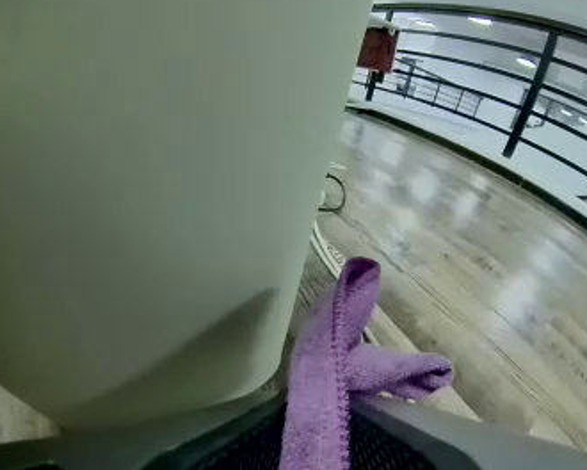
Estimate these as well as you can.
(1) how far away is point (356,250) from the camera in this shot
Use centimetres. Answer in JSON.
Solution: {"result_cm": 46.5}
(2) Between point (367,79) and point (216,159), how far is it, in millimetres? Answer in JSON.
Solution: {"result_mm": 2676}
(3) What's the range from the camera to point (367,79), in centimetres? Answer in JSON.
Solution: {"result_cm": 227.6}
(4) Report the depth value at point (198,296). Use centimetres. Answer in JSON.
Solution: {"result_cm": 14.5}
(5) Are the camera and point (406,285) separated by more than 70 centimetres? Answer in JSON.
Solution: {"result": false}
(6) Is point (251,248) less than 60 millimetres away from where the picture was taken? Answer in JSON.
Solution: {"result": false}
